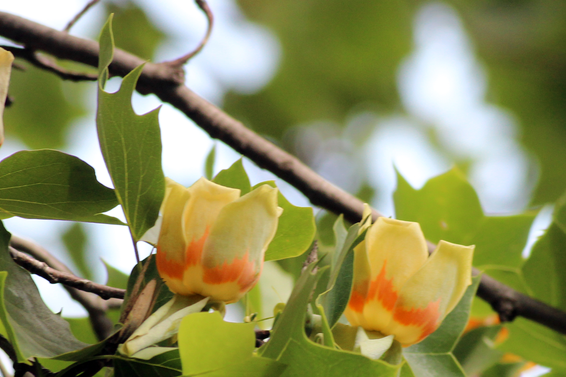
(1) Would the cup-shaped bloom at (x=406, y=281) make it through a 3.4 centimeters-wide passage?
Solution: no
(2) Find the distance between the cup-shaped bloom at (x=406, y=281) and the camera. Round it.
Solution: about 49 centimeters
